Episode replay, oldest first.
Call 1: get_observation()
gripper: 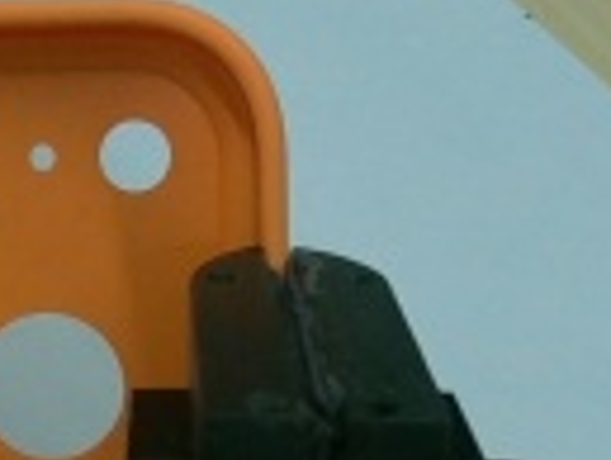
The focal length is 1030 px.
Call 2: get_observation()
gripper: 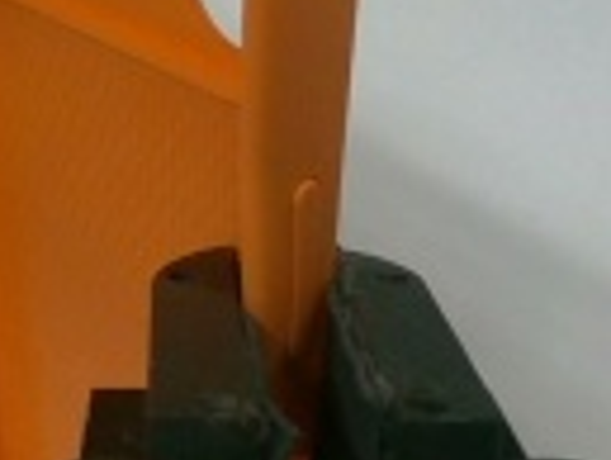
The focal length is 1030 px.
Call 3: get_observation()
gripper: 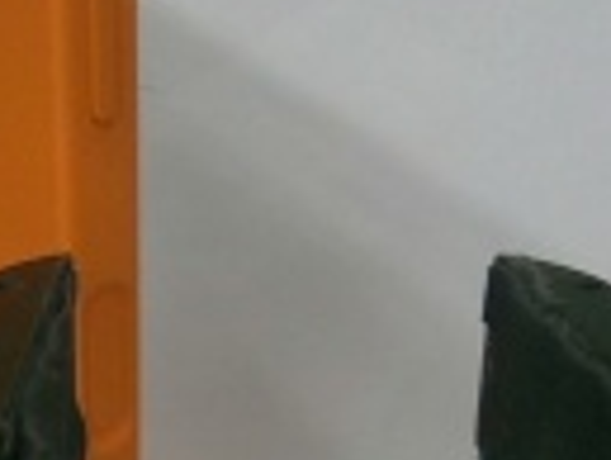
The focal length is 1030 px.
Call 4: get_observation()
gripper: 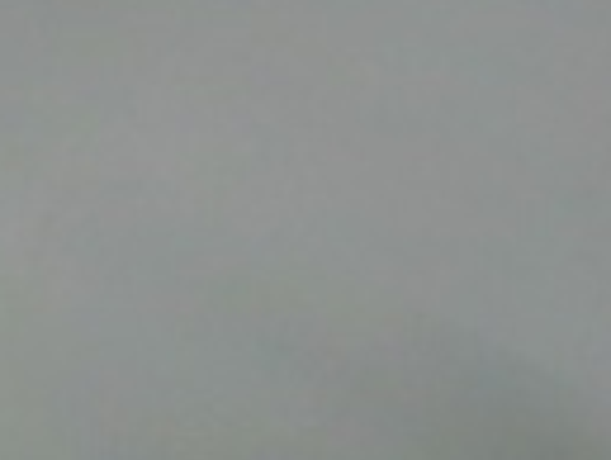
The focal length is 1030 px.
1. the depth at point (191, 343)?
It's 8.4 inches away.
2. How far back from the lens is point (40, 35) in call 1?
Depth: 3.5 inches.
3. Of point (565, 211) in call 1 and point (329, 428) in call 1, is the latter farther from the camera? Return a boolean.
False
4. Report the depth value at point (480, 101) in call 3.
Depth: 11.2 inches.
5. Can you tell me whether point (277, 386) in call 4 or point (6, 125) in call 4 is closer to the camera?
The closer one is point (277, 386) in call 4.
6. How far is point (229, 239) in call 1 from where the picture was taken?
The depth is 3.9 inches.
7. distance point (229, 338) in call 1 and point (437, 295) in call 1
I get 7.9 inches.
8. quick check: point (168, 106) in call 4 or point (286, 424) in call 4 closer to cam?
The closer one is point (286, 424) in call 4.
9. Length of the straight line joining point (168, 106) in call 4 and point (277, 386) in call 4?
Roughly 3.3 inches in a straight line.
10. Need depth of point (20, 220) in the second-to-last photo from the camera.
Its depth is about 6.1 inches.
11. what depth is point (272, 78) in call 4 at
I'd estimate 10.2 inches.
